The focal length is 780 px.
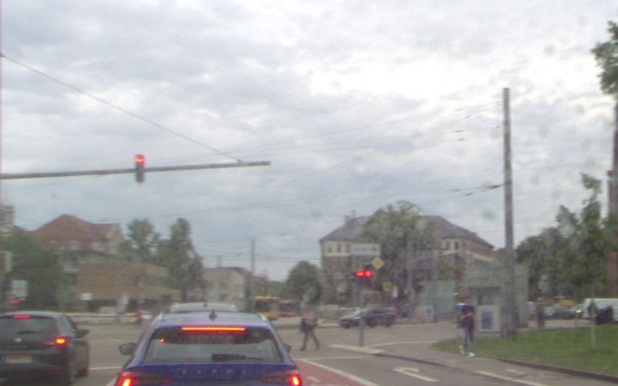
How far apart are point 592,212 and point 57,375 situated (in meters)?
16.9

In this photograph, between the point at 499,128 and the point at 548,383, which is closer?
the point at 548,383

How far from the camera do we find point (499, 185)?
107 ft

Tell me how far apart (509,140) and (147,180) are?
49.5ft

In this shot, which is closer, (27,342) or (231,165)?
(27,342)

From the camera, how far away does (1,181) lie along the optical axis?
82.6 feet

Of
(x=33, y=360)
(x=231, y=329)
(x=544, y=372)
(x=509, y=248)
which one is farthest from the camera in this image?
(x=509, y=248)

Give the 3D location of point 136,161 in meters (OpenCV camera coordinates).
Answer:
(-5.20, -0.85, 25.55)

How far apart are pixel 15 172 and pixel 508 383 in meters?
20.1

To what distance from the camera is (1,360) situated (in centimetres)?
1496

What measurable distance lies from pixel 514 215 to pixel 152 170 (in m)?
14.9

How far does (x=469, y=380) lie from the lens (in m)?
16.2

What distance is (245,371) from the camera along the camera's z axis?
6672 mm

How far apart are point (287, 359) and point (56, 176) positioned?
20.1 meters

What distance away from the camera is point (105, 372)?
62.5 ft

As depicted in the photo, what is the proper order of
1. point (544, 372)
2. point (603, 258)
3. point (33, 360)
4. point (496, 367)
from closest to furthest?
1. point (33, 360)
2. point (544, 372)
3. point (496, 367)
4. point (603, 258)

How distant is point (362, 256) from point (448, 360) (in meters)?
11.8

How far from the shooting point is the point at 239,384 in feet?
22.2

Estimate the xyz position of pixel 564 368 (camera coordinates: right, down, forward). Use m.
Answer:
(6.05, 3.94, 17.64)

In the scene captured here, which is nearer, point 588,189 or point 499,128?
point 588,189

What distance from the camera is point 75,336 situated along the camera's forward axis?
16.8 m

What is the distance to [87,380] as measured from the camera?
17073 mm

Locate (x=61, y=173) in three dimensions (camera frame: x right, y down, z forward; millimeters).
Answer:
(-7359, -469, 25460)
